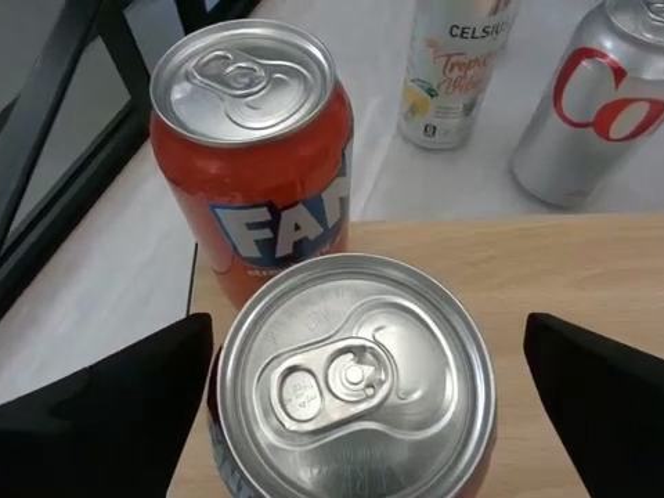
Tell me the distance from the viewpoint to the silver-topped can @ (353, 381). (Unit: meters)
It's 0.089 meters away.
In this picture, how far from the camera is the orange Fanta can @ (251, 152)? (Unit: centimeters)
It's 12.3 centimeters away.
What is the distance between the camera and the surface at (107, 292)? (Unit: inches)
Around 10.9 inches.
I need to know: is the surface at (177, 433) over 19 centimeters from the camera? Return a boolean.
false
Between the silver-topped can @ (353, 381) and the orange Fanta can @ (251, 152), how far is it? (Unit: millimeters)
Just about 68 millimeters.
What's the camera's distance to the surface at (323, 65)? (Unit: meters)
The surface at (323, 65) sits about 0.136 meters away.
